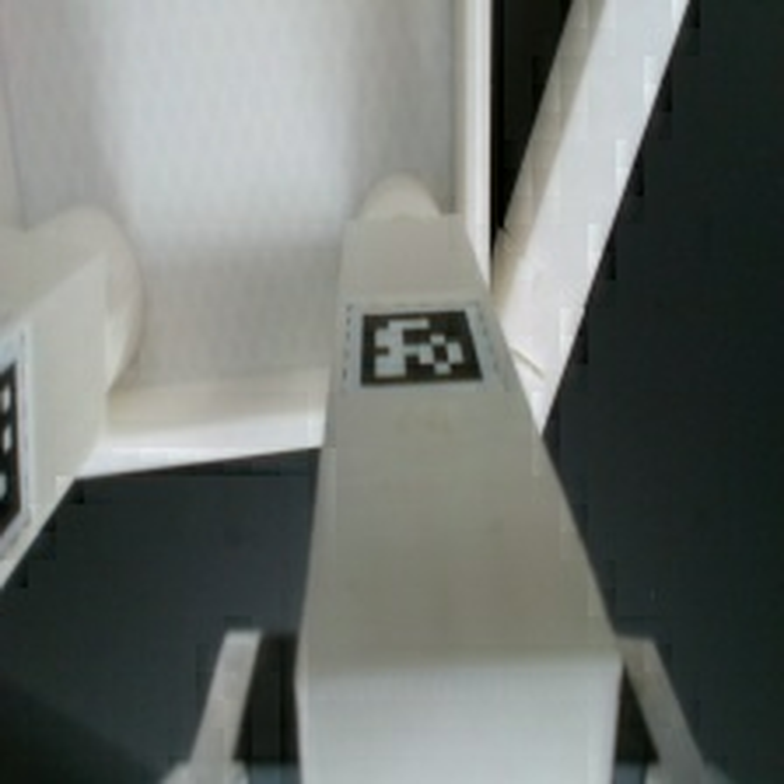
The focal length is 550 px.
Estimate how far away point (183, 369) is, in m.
0.187
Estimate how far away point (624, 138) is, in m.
0.151
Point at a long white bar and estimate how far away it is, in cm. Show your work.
Location: (610, 61)
Opposite edges: (518, 182), (614, 214)
Size in the image = √((614 − 518)² + (214 − 182)²) = 101 px
Real size ≈ 2.8 cm
Distance from the camera = focal length × real size / size in the image = 550 × 2.8 / 101 = 15.2 cm
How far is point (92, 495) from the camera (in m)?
0.197
